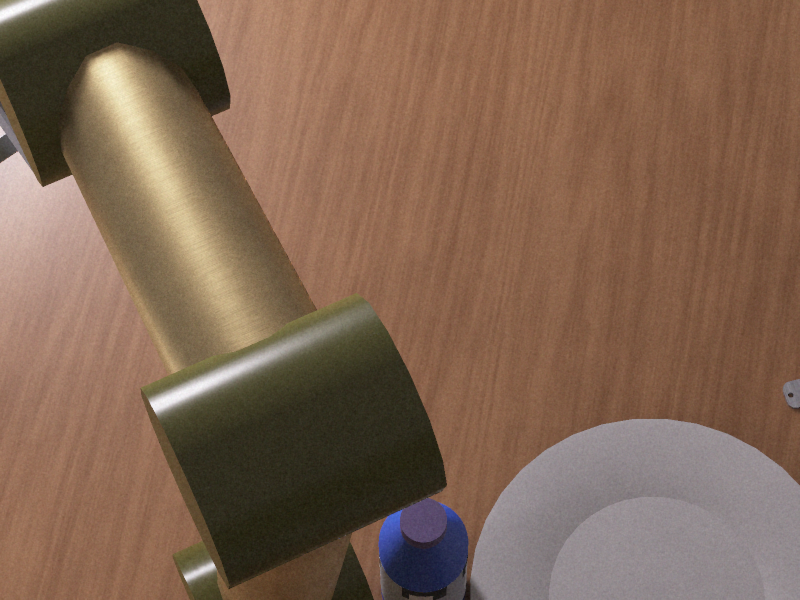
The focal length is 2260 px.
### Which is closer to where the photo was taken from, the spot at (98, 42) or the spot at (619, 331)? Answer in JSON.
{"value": "spot at (98, 42)"}

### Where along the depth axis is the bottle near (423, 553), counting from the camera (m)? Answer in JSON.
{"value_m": 1.44}

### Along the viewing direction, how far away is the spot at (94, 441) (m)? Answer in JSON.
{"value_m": 1.61}

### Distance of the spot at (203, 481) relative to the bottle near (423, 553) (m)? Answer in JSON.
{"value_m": 0.58}

